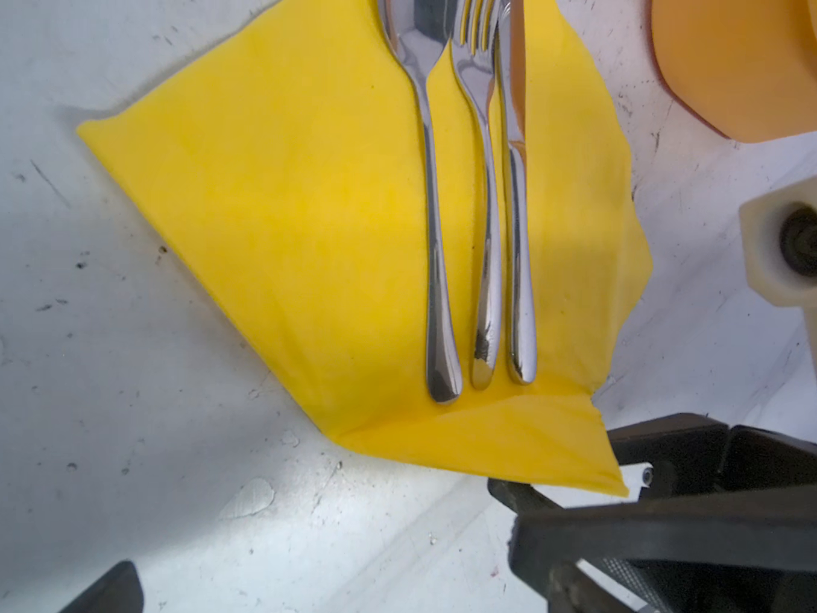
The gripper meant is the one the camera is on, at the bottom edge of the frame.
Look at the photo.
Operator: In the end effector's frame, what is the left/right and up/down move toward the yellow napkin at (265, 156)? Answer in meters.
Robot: 0.025 m to the left / 0.083 m up
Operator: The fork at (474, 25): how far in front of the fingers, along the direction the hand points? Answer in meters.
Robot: 0.137 m
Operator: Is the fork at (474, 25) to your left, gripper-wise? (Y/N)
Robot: N
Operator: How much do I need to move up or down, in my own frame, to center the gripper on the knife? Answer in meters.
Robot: 0.125 m up
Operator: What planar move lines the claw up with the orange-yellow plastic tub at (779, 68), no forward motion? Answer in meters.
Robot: 0.198 m to the right / 0.114 m up
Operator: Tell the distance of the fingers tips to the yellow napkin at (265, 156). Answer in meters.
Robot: 0.117 m
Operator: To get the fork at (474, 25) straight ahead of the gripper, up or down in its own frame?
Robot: up
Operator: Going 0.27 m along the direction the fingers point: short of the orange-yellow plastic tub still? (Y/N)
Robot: N
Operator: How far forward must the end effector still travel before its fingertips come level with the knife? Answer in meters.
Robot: 0.146 m
